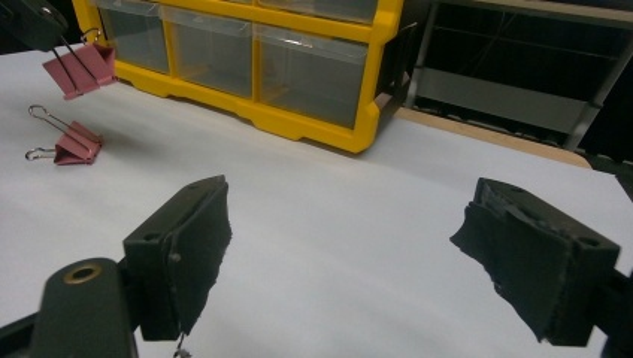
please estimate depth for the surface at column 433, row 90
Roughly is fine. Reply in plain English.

The surface at column 433, row 90 sits about 1662 mm away.

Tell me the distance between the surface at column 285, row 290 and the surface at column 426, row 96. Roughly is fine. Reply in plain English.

I'd say 1687 mm.

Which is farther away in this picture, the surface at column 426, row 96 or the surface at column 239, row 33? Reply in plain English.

It's the surface at column 426, row 96.

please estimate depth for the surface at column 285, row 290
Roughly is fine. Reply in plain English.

Roughly 191 mm.

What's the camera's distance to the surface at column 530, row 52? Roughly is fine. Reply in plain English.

Its depth is about 1408 mm.

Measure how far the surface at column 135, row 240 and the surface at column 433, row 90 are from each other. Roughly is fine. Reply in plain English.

Close to 1782 mm.

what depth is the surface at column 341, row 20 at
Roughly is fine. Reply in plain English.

It's about 274 mm away.

